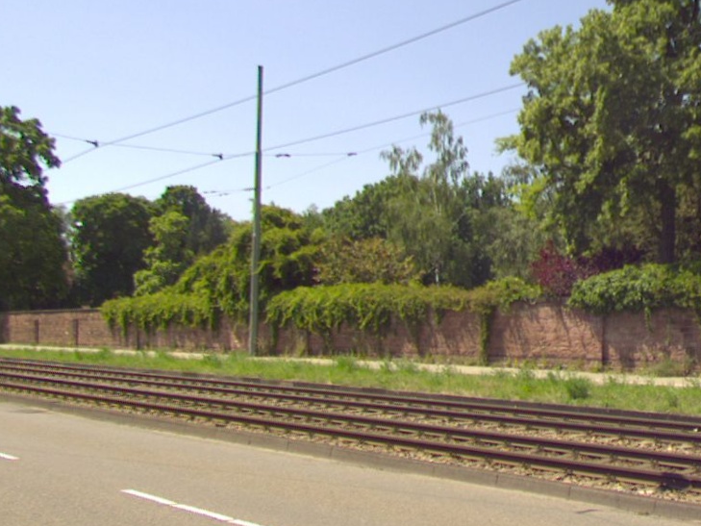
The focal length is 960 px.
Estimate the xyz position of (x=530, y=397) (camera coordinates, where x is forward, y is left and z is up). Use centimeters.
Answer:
(1799, -341, -249)

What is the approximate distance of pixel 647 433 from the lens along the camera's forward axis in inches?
495

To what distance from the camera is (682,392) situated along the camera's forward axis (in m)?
16.2

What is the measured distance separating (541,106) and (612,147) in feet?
10.8

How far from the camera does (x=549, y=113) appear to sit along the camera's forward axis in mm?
29127

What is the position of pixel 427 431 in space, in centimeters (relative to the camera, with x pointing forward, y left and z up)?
(1221, -98, -207)

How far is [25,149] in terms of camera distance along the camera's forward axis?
77038 millimetres

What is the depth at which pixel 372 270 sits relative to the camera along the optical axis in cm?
3930

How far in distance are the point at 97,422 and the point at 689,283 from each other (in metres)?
14.8

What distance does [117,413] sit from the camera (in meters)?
17.5

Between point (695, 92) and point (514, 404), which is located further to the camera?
point (695, 92)

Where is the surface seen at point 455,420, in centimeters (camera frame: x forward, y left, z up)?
(1401, -153, -224)

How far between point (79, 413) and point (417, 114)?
4234cm

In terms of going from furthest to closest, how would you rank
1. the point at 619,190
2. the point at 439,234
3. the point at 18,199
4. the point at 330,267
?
the point at 18,199 → the point at 439,234 → the point at 330,267 → the point at 619,190

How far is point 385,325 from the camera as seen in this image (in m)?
34.5

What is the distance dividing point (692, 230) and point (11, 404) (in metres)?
23.9

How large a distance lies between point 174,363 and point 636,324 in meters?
15.0

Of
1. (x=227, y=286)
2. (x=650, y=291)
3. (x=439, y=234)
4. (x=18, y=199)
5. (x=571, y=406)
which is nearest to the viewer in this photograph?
(x=571, y=406)

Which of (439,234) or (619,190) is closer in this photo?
(619,190)

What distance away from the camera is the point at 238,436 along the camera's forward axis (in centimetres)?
1381

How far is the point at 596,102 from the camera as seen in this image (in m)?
29.7

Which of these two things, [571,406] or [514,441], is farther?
[571,406]

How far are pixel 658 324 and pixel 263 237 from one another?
2050cm
